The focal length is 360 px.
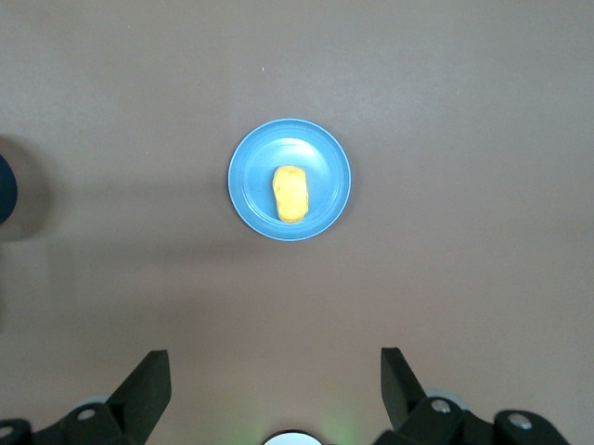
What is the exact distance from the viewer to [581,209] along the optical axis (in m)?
0.62

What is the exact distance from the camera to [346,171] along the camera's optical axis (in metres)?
0.57

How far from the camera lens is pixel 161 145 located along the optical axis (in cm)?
58.0

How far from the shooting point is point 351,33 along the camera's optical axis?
21.55 inches

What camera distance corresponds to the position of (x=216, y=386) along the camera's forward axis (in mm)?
687

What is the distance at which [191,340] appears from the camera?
662mm

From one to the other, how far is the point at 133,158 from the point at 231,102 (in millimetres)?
185

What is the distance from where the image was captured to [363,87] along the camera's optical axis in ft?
1.86

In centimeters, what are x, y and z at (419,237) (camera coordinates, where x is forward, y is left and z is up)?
(62.6, -21.1, -2.4)

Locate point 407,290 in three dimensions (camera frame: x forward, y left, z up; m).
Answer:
(0.650, -0.197, -0.121)

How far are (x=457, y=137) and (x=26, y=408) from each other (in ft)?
3.07

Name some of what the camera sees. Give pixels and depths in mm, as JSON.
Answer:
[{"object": "plate", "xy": [255, 180], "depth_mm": 593}]

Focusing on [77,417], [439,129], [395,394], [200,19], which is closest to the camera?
[77,417]

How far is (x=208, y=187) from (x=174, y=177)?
0.187ft

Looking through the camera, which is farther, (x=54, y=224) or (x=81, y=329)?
(x=81, y=329)

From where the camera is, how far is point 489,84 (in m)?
0.57

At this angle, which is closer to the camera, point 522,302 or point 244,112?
point 244,112

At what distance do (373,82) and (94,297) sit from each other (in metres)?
0.60
